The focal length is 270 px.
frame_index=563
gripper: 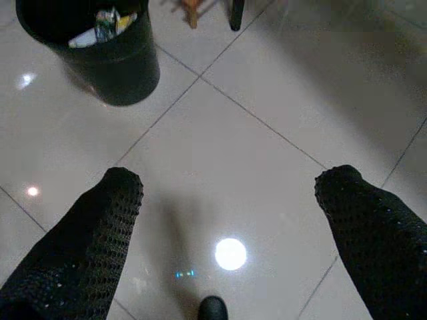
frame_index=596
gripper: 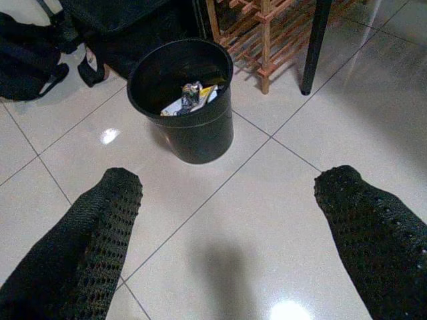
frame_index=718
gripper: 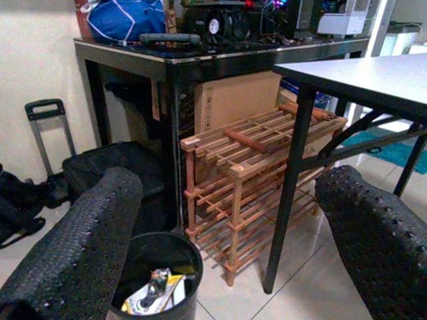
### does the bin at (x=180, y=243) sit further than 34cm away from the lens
yes

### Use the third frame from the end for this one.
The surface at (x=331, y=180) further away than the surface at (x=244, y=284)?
no

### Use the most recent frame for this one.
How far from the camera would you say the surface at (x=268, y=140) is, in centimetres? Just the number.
83.4

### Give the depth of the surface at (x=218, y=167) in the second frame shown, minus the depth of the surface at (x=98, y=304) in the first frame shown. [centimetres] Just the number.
72.5

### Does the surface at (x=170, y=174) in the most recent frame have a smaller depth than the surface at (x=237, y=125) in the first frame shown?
no

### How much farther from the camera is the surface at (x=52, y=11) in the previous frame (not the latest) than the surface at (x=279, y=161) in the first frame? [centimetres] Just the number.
45.5

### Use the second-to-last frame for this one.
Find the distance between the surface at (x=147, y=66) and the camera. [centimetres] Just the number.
69.1

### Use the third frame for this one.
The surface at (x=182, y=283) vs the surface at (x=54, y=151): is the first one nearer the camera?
yes

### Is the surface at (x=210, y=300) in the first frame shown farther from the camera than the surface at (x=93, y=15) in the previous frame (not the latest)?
no

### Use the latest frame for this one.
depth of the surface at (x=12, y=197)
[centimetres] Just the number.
102.7

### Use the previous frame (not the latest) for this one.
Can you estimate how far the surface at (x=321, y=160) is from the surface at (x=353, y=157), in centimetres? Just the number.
8.3

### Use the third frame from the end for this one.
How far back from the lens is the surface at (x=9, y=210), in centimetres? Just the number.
66.1

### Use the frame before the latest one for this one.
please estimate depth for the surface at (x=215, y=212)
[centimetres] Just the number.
72.8

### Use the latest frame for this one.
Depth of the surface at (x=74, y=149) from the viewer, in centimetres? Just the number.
132.6

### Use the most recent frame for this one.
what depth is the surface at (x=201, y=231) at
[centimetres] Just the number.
100.9

